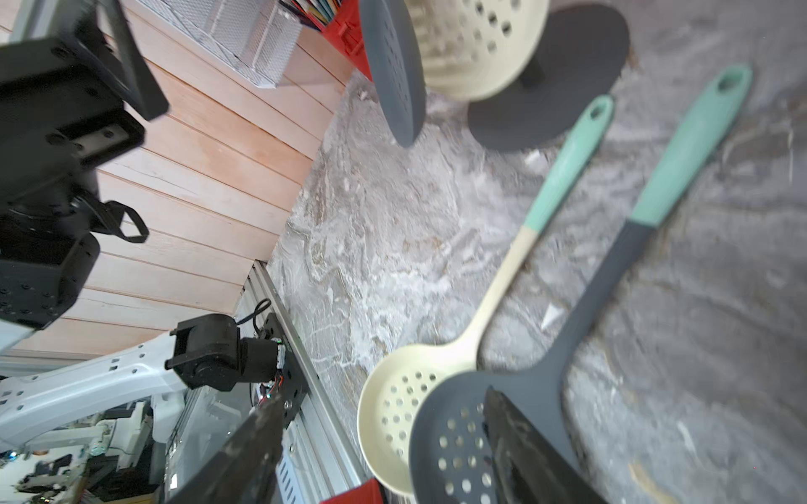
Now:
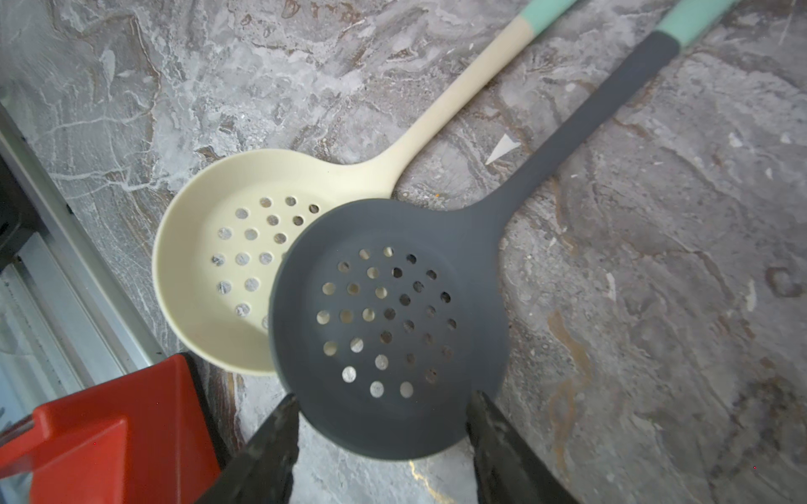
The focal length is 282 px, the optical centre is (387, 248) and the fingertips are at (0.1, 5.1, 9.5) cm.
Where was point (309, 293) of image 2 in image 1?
[432, 447]
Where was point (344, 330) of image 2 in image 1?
[456, 473]
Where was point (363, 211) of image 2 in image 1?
[457, 383]
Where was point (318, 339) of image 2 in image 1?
[441, 482]
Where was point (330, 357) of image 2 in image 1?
[450, 496]
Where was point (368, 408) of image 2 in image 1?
out of view
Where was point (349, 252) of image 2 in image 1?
[453, 412]
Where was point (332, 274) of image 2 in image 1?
[444, 430]
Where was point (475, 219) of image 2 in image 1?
[538, 378]
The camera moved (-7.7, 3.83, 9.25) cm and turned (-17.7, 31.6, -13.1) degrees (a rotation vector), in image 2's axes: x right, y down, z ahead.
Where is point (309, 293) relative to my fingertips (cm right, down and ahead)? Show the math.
Same point in image 1: (432, 447)
Lens distortion: small
Without the rotation = (432, 447) rotated by (17.7, -31.6, 13.1) degrees = (239, 336)
Parallax in x = 239 - 309 = -70 px
Pixels from centre = 239 - 387 = -148 px
Depth = (focal length · move right - pixels from centre · move ahead) / parallax = (282 · (-7.7) - (-148) · 9.25) / (-70) = (-2171.4 - (-1369)) / (-70) = -802.4 / (-70) = 11.5 cm
Right of the camera = (x - centre x) · depth / focal length = (309 - 387) · 11.5 / 282 = -3.2 cm
Down from the camera = (y - centre y) · depth / focal length = (293 - 248) · 11.5 / 282 = 1.8 cm
Offset = (right, down, depth) - fingertips = (-3.2, 1.8, 11.5) - (0.1, 5.1, 9.5) = (-3.3, -3.3, 2.0) cm
If I closed now, would that point be between the fingertips? no
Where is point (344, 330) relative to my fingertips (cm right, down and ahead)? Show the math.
Same point in image 1: (456, 473)
Lens distortion: small
Without the rotation = (456, 473) rotated by (17.7, -31.6, 13.1) degrees = (259, 355)
Parallax in x = 259 - 344 = -85 px
Pixels from centre = 259 - 387 = -128 px
Depth = (focal length · move right - pixels from centre · move ahead) / parallax = (282 · (-7.7) - (-128) · 9.25) / (-85) = (-2171.4 - (-1184)) / (-85) = -987.4 / (-85) = 11.6 cm
Right of the camera ≈ -1.8 cm
Down from the camera ≈ 3.1 cm
Offset = (right, down, depth) - fingertips = (-1.8, 3.1, 11.6) - (0.1, 5.1, 9.5) = (-1.9, -2.0, 2.1) cm
If I closed now, would that point be between the fingertips? no
